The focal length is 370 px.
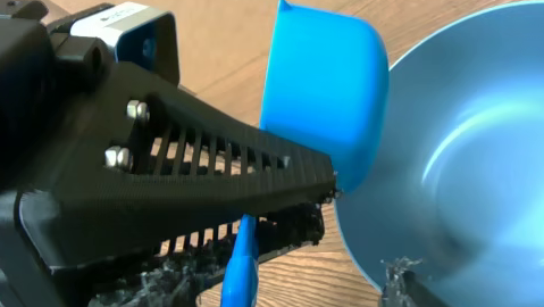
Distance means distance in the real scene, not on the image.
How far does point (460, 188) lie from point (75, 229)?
0.231 metres

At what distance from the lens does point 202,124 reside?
11.5cm

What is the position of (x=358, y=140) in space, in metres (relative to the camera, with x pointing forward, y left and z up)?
(0.129, -0.031, 0.005)

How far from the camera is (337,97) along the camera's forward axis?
0.128m

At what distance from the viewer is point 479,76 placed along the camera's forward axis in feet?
0.771

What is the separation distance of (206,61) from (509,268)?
682 mm

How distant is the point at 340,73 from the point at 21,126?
0.095 metres

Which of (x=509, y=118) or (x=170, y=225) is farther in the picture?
(x=509, y=118)

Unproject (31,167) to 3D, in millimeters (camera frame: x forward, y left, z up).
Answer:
(80, 50, -3)

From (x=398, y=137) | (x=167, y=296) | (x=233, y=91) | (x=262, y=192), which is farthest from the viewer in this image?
(x=233, y=91)

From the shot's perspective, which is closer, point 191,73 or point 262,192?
point 262,192

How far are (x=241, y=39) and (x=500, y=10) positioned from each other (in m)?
0.532

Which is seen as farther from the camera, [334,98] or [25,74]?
[334,98]

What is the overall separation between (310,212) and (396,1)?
1.336ft

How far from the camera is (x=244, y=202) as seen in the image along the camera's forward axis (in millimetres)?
101

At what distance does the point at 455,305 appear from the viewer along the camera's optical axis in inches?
6.84

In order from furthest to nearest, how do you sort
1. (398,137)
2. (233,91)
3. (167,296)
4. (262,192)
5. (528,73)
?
(233,91), (398,137), (528,73), (262,192), (167,296)

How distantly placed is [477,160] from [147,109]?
0.707 ft

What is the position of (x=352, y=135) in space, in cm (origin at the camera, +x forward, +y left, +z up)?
(12.8, -2.9, 0.6)

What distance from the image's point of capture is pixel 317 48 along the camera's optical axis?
132 millimetres

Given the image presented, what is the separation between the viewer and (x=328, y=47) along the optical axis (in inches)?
5.22

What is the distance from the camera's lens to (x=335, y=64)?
13.0 cm

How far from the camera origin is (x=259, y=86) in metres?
0.644
